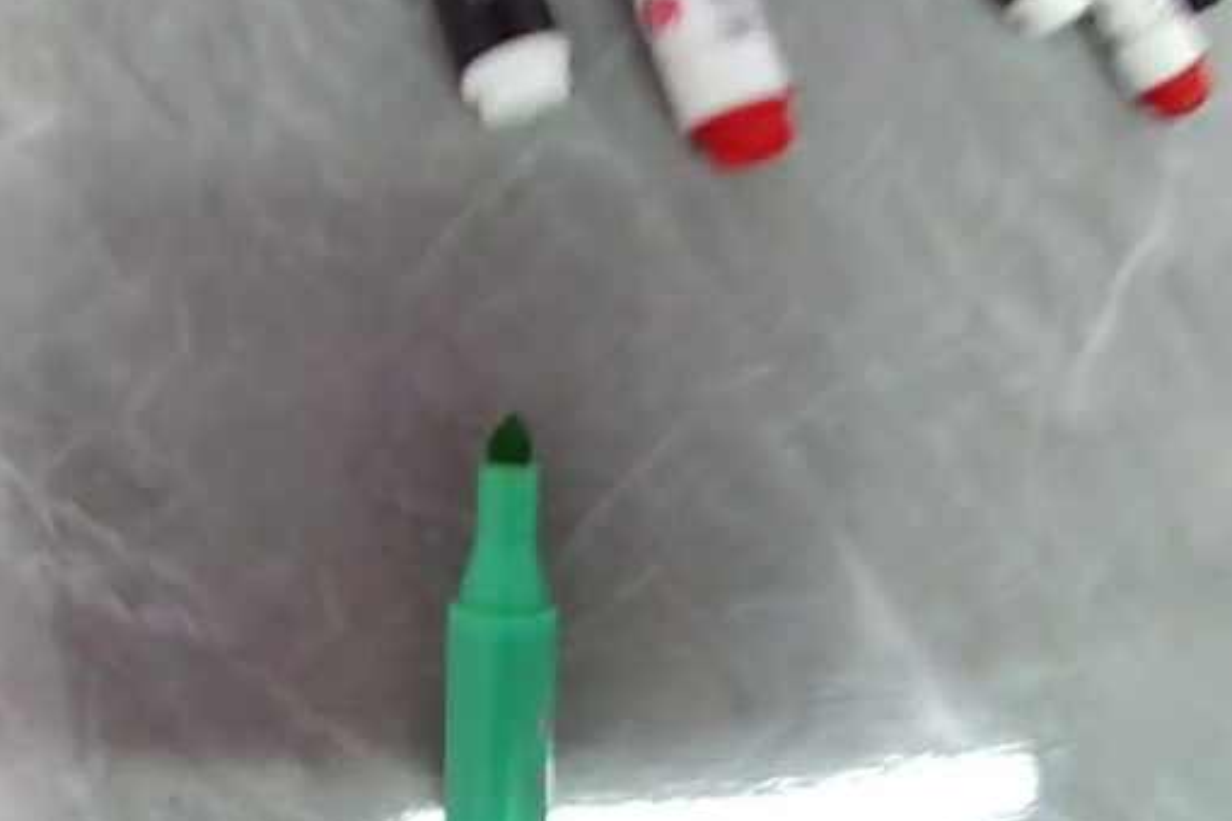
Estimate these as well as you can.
After mirroring the image left-to-right, would the green pen located at (501, 633) sit to the right or left of the red cap located at (750, 134)?
Answer: Right.
Would it be a mistake to describe the green pen located at (501, 633) as being to the right of the red cap located at (750, 134) in this photo?
Answer: Yes.
